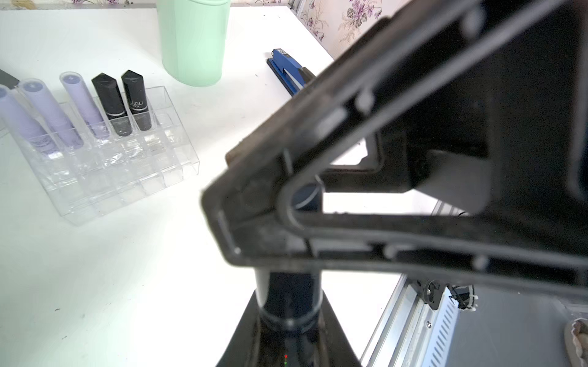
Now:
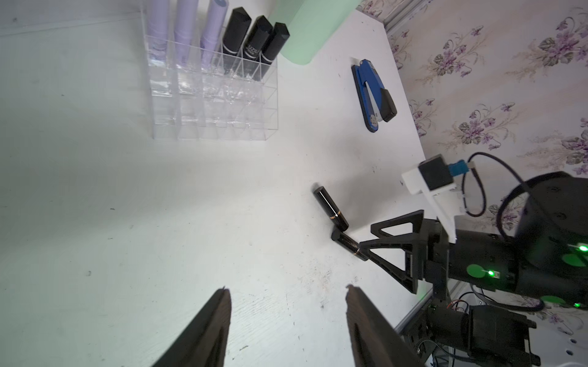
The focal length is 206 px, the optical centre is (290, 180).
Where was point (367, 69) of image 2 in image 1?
[280, 56]
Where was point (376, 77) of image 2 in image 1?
[290, 60]
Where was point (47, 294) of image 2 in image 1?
out of view
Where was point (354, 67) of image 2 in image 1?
[268, 60]
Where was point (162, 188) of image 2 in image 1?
[103, 266]
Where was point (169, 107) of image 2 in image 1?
[83, 190]
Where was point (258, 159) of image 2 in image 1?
[196, 193]
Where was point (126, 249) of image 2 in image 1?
[85, 339]
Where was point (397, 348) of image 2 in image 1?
on the gripper
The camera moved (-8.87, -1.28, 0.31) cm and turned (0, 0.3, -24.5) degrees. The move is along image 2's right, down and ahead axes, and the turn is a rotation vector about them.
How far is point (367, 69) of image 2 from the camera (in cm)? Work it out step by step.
Match in image 1: (280, 56)
Lens distortion: small, but non-square pixels can throw off triangulation
Depth by eye ≈ 46.7 cm
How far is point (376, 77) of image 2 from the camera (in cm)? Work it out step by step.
Match in image 1: (290, 60)
Lens distortion: small, but non-square pixels can throw off triangulation
Depth by eye ≈ 45.7 cm
